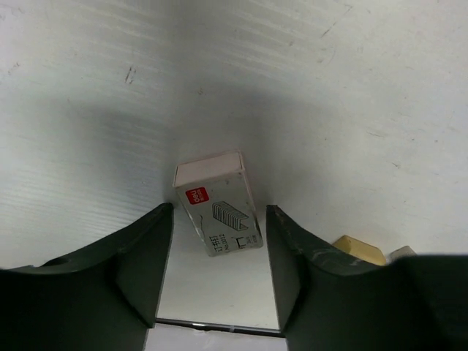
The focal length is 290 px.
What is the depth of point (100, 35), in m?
0.094
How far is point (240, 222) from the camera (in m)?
0.137
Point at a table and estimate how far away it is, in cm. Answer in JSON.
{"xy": [351, 88], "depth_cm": 11.0}
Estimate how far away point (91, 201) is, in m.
0.144
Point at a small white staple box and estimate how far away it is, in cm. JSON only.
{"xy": [218, 212], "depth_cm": 13.2}
